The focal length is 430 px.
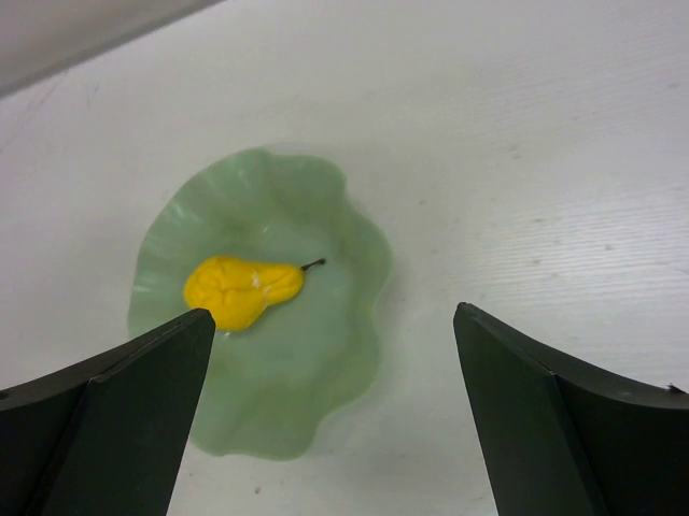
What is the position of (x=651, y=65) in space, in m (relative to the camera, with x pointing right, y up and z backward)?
(0.208, 0.134, -0.285)

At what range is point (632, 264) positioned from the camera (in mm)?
271

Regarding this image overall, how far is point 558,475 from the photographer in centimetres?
7.5

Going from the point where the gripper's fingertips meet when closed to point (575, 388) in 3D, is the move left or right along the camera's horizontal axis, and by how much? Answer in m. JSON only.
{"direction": "right", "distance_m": 0.045}

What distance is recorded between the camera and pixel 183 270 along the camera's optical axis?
0.361 metres

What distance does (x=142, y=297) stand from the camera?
349 millimetres

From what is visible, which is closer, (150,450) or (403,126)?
(150,450)

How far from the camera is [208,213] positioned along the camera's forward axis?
352 millimetres

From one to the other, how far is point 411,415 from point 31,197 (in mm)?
537

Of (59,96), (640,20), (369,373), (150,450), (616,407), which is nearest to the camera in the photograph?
(616,407)

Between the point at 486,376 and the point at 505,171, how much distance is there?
234mm

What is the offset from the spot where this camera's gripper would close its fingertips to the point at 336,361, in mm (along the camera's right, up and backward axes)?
(-3, -57, -173)

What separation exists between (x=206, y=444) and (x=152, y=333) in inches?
8.73

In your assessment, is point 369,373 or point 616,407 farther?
point 369,373

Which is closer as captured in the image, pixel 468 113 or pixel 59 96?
pixel 468 113

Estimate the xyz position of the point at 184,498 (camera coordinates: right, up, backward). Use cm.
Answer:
(-14.3, -21.0, -37.1)

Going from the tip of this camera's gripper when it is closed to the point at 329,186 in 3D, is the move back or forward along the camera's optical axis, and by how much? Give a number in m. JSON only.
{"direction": "forward", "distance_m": 0.148}

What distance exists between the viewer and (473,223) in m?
0.314

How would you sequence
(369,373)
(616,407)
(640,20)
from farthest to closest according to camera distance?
(640,20) → (369,373) → (616,407)

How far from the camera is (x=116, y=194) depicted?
1.541ft

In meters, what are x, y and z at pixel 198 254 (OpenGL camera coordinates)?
(-0.126, 0.007, -0.362)

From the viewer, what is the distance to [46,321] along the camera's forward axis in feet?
1.576

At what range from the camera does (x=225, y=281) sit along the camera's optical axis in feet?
1.045

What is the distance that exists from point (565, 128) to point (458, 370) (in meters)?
0.189

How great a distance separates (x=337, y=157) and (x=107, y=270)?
28.5 centimetres

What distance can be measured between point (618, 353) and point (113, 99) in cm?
56.8

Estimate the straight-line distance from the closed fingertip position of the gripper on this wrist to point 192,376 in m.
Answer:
0.049
